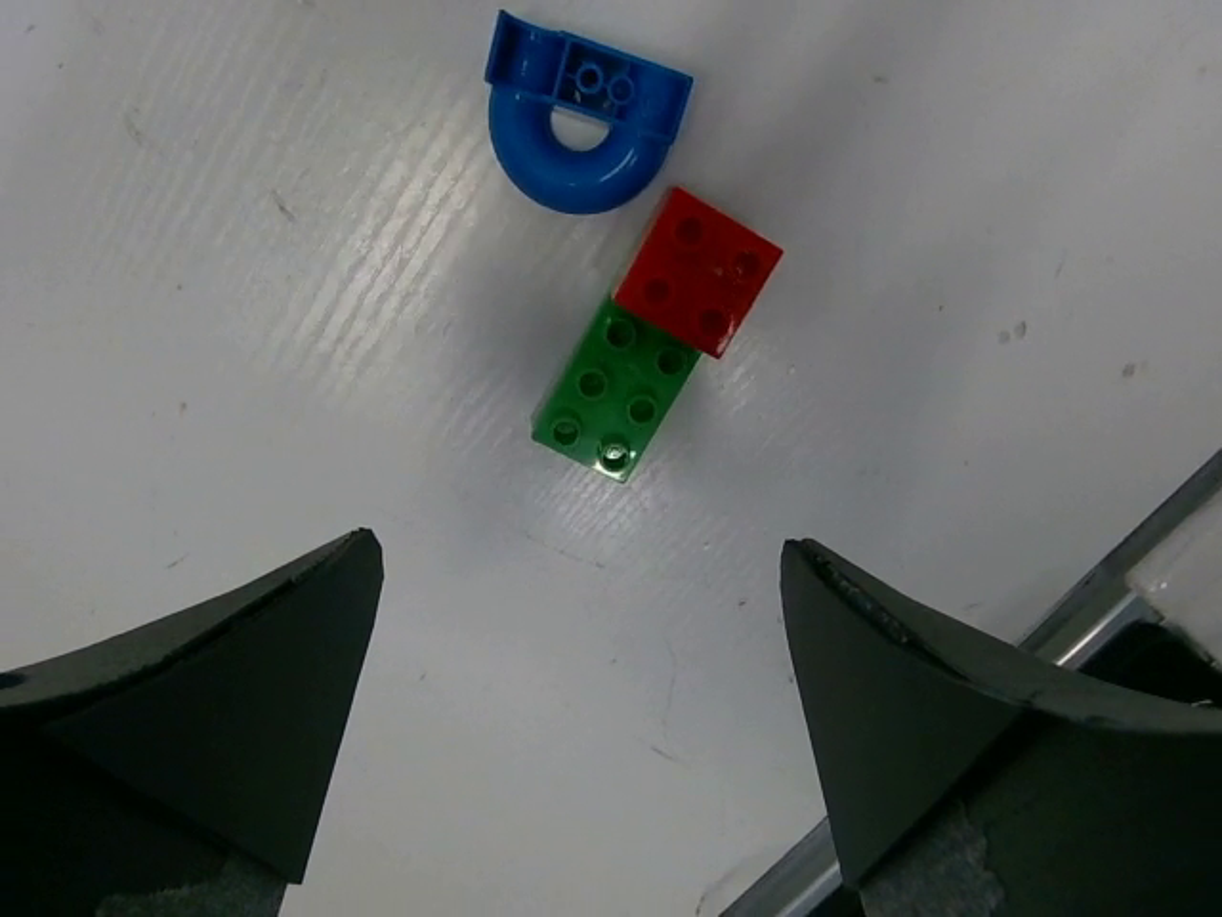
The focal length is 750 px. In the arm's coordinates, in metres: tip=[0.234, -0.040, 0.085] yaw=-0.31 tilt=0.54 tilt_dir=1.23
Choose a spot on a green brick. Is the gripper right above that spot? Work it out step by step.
Green brick: pixel (625, 373)
Going straight down, the gripper lands at: (585, 441)
Gap right in the picture ≈ 0.010 m
Gap up in the picture ≈ 0.020 m
Picture right, in the arm's axes = (cos(yaw), sin(yaw)) = (cos(-0.31), sin(-0.31)) = (0.952, -0.305)
Picture up, in the arm's axes = (-sin(yaw), cos(yaw)) = (0.305, 0.952)
Move = gap right × picture right + gap up × picture up = 0.010 × (0.952, -0.305) + 0.020 × (0.305, 0.952) = (0.016, 0.016) m
Goal = tip + move = (0.234, -0.040) + (0.016, 0.016) = (0.250, -0.024) m
Distance to move = √(0.016² + 0.016²) = 0.023 m
Lined up (within 0.02 m)? 0.023 ≥ 0.02, so no
